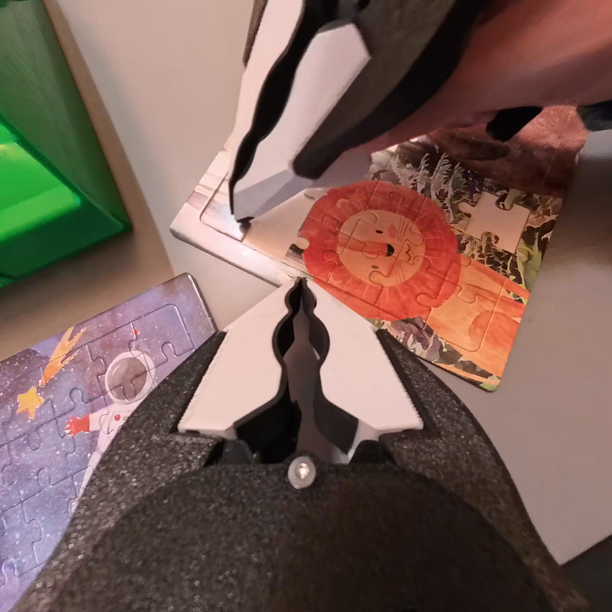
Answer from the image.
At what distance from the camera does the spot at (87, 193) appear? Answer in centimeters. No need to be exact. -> 12
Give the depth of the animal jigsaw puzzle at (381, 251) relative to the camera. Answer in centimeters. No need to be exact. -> 16
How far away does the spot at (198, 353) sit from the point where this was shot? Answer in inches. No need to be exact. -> 3
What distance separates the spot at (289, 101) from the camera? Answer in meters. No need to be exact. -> 0.09
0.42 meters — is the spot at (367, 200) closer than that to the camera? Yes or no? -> Yes.
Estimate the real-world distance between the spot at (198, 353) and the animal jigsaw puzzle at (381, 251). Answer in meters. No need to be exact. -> 0.12
